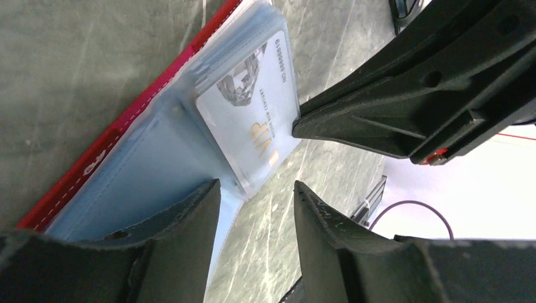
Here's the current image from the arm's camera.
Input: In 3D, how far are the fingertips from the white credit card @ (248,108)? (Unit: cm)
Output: 4.2
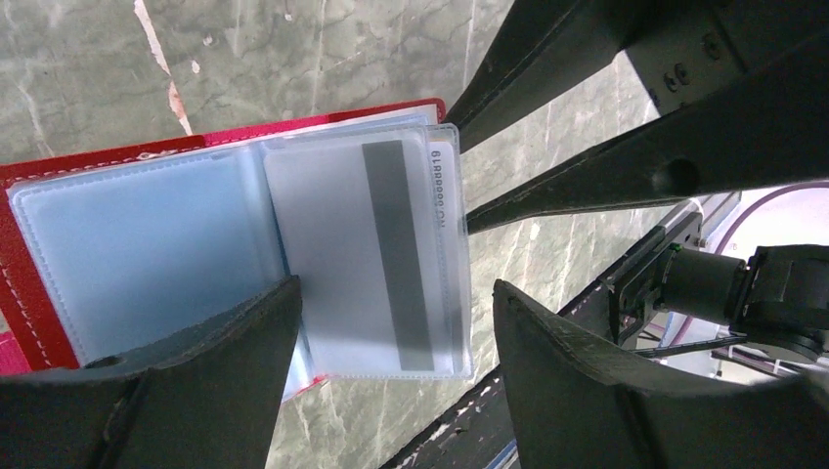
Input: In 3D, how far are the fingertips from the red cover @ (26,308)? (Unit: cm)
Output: 10.3
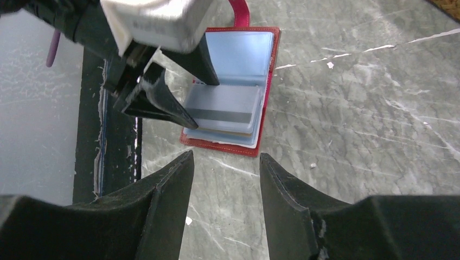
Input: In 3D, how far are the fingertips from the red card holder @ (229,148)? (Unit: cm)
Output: 12.9
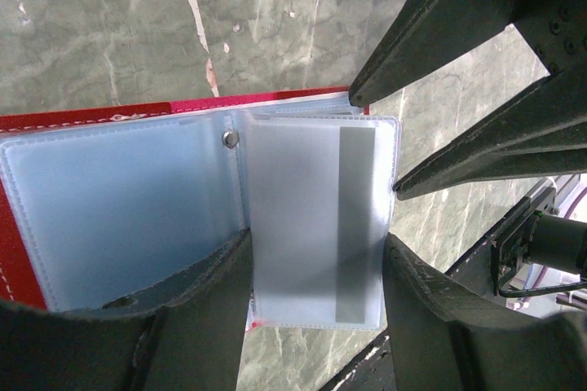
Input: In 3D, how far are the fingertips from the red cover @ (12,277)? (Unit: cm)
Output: 9.9
